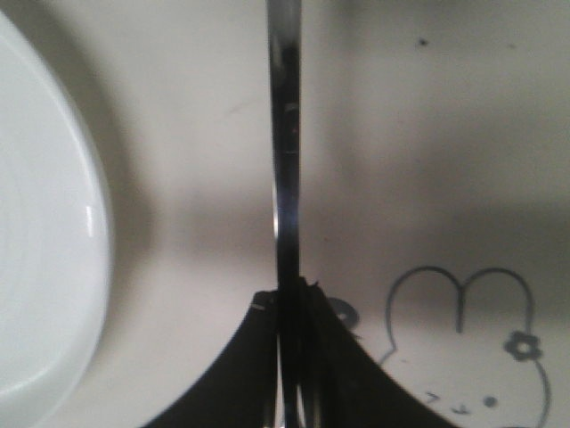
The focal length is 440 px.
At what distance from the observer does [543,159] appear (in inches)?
5.56

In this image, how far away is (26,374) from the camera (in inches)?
6.70

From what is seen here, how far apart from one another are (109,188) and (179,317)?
5.4 cm

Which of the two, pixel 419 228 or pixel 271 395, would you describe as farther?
pixel 419 228

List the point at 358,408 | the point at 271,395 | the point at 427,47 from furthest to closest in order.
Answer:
the point at 427,47, the point at 271,395, the point at 358,408

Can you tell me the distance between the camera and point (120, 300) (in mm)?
166

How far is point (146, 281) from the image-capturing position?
16.4 cm

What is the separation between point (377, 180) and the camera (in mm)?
148

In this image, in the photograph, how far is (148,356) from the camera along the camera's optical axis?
0.170m

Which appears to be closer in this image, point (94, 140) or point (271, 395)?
point (271, 395)

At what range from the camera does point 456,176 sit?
0.145 meters

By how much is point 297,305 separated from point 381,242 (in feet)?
0.184

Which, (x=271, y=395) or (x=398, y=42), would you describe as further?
(x=398, y=42)

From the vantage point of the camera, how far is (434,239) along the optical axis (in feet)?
0.491

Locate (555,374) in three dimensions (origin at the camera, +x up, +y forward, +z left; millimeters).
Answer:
(-59, 152, -94)

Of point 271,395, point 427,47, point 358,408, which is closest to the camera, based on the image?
point 358,408

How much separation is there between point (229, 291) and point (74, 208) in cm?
6.1

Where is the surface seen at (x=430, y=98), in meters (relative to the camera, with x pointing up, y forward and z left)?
(0.034, 0.142, -0.048)

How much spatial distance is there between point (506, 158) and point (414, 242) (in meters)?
0.039

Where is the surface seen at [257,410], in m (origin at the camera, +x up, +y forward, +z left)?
(-0.031, 0.066, 0.004)

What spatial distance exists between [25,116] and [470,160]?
15.0 cm

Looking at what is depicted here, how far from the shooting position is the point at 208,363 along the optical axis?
0.549 ft

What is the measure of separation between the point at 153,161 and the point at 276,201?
0.058 m
